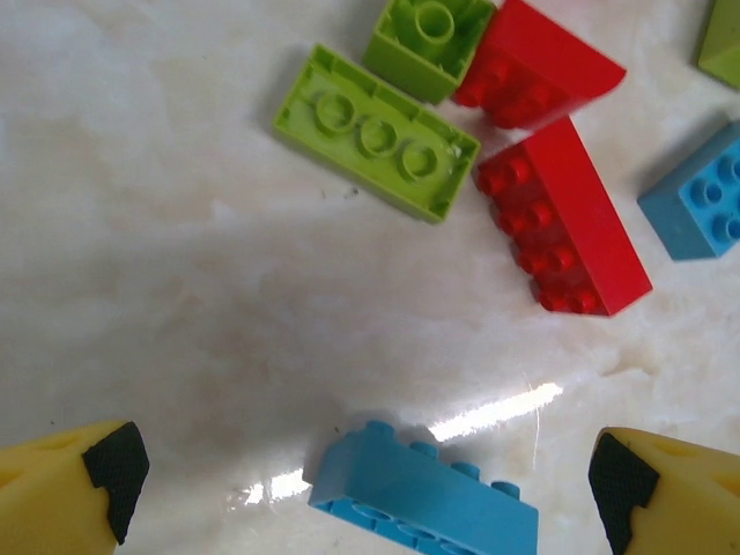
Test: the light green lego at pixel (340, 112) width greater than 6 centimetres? nope
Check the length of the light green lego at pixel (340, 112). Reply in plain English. 6.3 centimetres, roughly.
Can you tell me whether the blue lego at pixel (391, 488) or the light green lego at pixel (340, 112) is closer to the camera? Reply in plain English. The nearer one is the blue lego.
